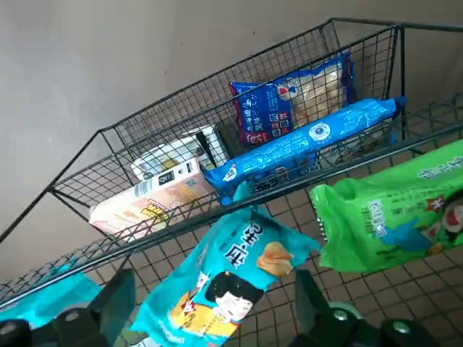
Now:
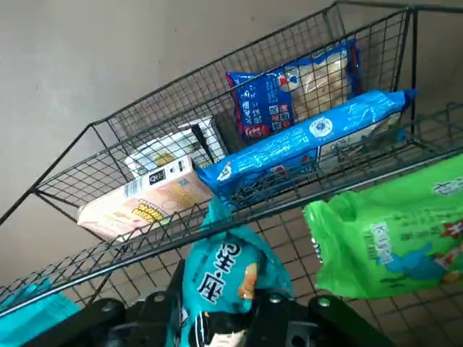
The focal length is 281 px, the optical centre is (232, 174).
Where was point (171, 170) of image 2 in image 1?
[180, 172]
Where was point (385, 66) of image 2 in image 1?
[377, 76]
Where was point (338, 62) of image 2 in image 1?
[334, 73]
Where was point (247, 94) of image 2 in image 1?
[248, 102]
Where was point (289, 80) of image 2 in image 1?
[288, 90]
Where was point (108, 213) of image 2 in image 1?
[118, 213]
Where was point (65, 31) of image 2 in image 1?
[76, 43]
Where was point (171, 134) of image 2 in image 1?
[176, 140]
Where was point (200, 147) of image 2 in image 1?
[203, 153]
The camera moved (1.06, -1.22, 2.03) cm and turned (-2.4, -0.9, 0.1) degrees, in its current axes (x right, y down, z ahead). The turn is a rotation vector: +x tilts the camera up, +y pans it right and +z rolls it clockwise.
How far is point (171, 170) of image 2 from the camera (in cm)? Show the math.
Match in image 1: (180, 172)
Lens distortion: small
With the camera's turn undone = (180, 172) rotated by (2.4, 0.9, -0.1) degrees = (184, 160)
Parallax in x = 184 - 171 = 13 px
Pixels from centre = 184 - 232 = -48 px
Depth = (focal length · move right - pixels from centre · move ahead) / parallax = (281 · 1.06 - (-48) · 2.03) / 13 = (297.86 - (-97.44)) / 13 = 395.3 / 13 = 30.4 cm
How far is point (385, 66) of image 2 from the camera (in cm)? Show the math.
Match in image 1: (377, 76)
Lens distortion: small
With the camera's turn undone = (377, 76) rotated by (2.4, 0.9, -0.1) degrees = (385, 61)
Parallax in y = 61 - 66 = -5 px, too small to triangulate
Depth by eye ≈ 43.6 cm
